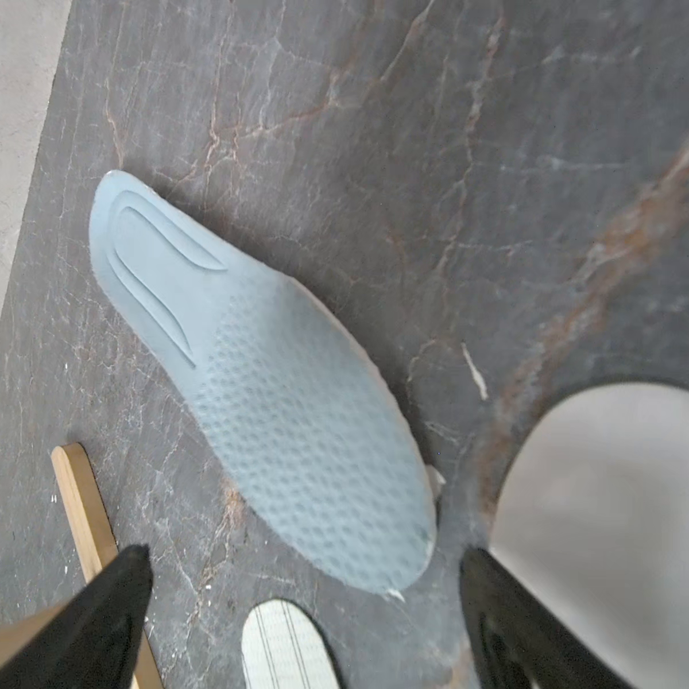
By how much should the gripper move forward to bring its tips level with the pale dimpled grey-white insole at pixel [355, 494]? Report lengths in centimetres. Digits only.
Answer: 3.3
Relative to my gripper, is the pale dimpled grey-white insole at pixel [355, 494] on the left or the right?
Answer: right
